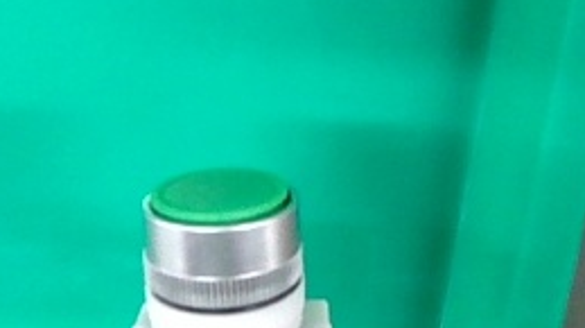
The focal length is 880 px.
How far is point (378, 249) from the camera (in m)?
0.251
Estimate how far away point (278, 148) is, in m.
0.241
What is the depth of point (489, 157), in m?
0.230
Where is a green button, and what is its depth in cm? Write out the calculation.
Pixel: (211, 197)
Opposite edges: (151, 202), (289, 192)
Span in pixels = sqrt((289 - 151)^2 + (202 - 192)^2) = 138 px
True span: about 2.4 cm
Distance from the camera = focal length * true span / span in pixels = 880 * 2.4 / 138 = 15.3 cm
